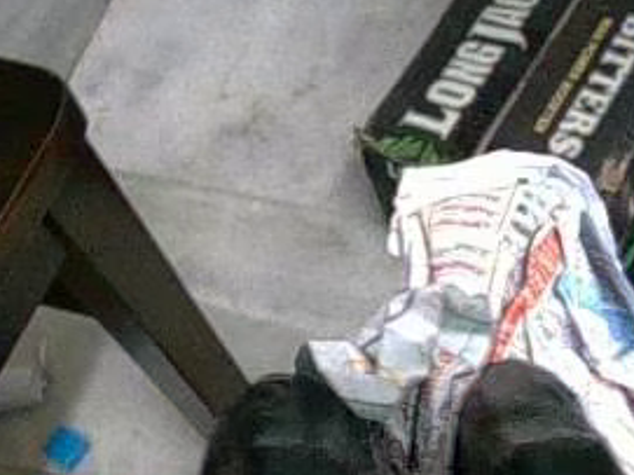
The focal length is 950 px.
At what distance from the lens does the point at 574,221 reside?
122 mm

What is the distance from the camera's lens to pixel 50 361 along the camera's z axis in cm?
80.0

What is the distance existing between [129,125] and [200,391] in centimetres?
39.5

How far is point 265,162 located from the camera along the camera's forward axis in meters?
0.867

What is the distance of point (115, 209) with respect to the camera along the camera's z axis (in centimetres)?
43.8

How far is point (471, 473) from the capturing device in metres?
0.079

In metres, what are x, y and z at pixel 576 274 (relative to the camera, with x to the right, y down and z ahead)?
(0.032, 0.005, 0.119)

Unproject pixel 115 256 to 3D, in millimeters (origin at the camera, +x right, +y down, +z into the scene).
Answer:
(-94, 10, 450)

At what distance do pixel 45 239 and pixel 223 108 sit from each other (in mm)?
525

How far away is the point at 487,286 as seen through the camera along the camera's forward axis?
0.356 ft

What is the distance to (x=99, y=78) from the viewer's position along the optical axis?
0.947m

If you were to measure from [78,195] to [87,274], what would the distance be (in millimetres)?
52

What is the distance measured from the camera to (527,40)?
0.692 m

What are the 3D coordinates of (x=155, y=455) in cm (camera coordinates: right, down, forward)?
(-13.0, 17.5, 75.4)

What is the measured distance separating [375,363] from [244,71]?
0.850 m

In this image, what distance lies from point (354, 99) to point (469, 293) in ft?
2.580

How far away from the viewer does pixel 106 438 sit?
30.09 inches
